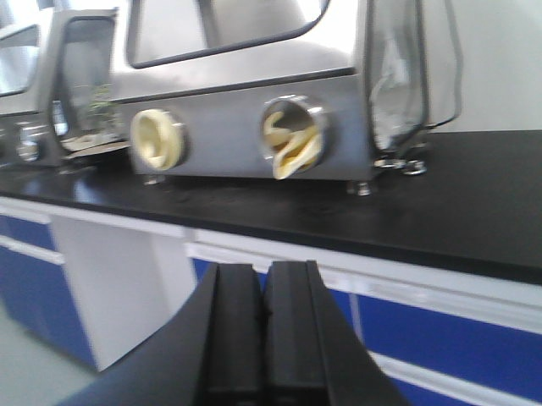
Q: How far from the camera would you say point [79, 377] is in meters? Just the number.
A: 1.59
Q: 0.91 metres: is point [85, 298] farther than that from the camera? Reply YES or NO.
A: YES
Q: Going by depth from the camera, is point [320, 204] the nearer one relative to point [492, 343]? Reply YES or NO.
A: NO
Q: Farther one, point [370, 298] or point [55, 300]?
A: point [55, 300]
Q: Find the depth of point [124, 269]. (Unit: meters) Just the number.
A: 1.51
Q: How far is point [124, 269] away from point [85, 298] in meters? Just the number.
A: 0.16
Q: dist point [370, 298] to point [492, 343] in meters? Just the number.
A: 0.17
